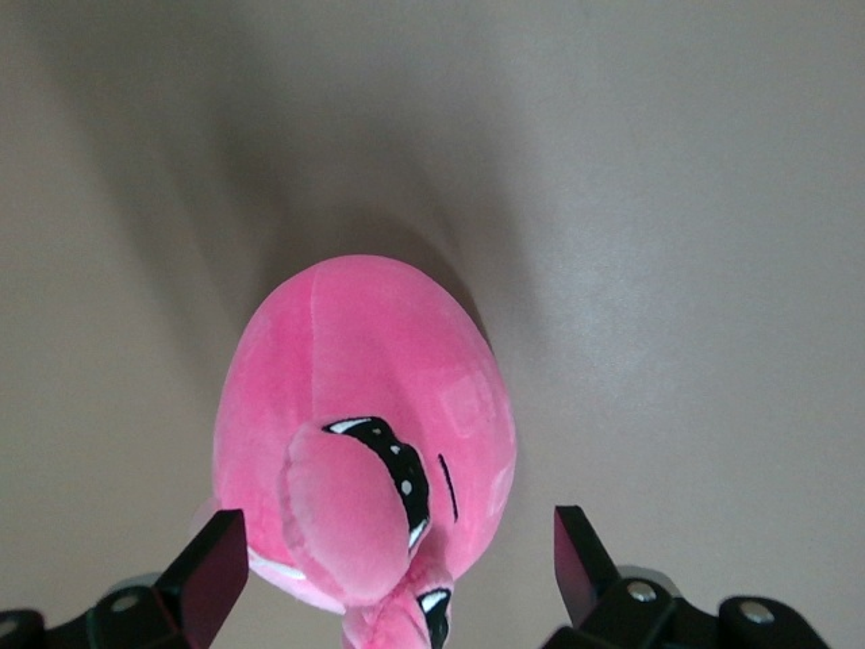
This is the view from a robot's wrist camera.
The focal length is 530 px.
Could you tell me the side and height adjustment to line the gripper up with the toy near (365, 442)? 1 centimetre to the left and 2 centimetres up, then it's aligned.
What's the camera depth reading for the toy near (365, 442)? Its depth is about 17 centimetres.
